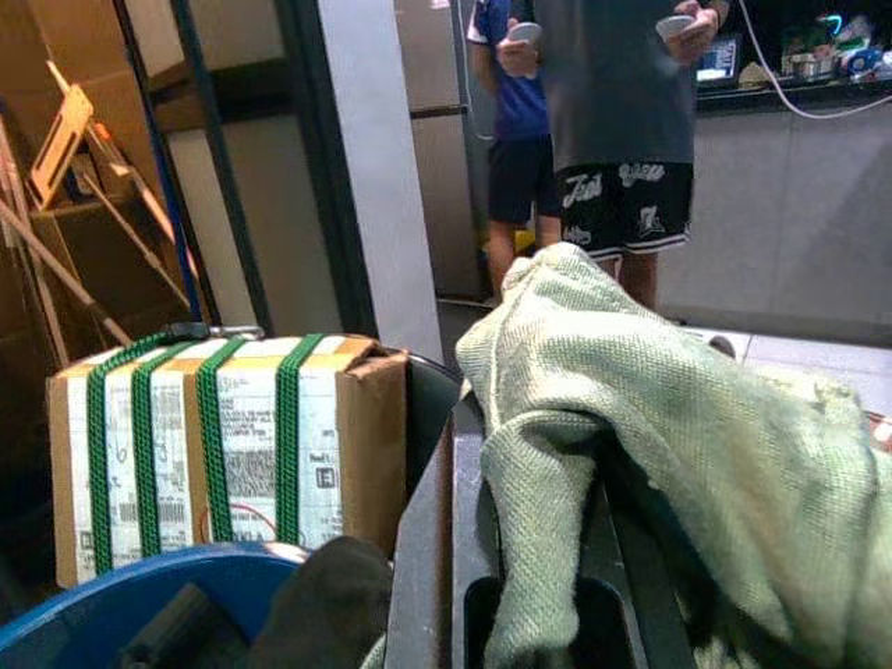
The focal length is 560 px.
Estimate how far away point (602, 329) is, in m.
0.072
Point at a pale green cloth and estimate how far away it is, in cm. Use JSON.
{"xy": [770, 474], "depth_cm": 6.7}
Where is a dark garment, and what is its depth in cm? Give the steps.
Pixel: (630, 208)
Edge pixels: (563, 213), (690, 208)
Span in pixels = sqrt((690 - 563)^2 + (213 - 208)^2) = 127 px
Actual span: about 23.8 cm
Distance from the camera = focal length * actual span / span in pixels = 560 * 23.8 / 127 = 104.9 cm
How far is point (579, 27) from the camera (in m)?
1.018
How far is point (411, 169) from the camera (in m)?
1.070
